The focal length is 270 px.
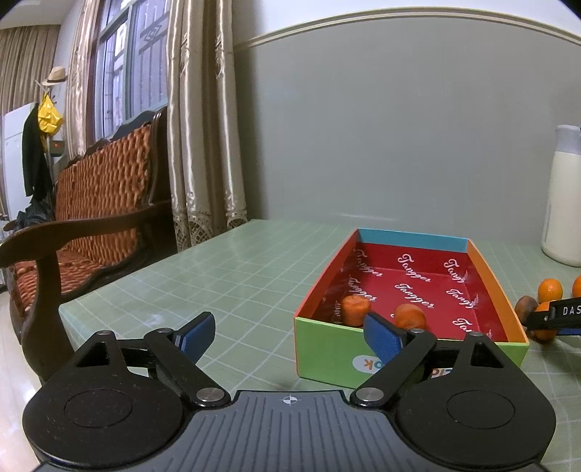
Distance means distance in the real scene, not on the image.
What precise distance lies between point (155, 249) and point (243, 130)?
0.44m

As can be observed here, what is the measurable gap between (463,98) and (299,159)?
0.44 meters

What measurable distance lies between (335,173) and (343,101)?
0.18m

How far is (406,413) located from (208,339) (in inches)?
3.77

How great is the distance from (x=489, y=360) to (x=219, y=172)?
74.9cm

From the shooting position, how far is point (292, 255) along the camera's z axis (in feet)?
1.48

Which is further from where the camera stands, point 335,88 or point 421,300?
point 335,88

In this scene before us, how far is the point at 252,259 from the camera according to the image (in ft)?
1.46

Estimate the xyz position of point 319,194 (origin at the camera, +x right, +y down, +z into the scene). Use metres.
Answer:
(0.075, -0.145, 0.679)

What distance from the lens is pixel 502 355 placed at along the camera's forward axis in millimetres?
69

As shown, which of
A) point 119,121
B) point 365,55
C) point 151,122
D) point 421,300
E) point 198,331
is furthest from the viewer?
point 119,121

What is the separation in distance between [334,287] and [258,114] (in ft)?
1.99

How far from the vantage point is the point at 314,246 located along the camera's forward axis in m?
0.48

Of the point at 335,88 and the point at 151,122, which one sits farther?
the point at 151,122

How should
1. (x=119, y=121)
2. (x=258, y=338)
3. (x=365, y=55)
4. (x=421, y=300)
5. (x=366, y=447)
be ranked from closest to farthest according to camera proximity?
(x=366, y=447), (x=258, y=338), (x=421, y=300), (x=365, y=55), (x=119, y=121)

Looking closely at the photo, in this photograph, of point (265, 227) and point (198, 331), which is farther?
point (265, 227)

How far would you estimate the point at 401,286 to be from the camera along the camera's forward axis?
0.32 m

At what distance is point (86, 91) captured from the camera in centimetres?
123.8

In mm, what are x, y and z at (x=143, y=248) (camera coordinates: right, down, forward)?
(-453, -9, 760)

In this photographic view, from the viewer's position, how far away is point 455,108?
449 mm

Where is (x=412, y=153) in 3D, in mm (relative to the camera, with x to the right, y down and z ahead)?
(273, -217, 533)

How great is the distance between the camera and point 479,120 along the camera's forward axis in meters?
0.43

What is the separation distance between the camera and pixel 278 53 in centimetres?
60.5
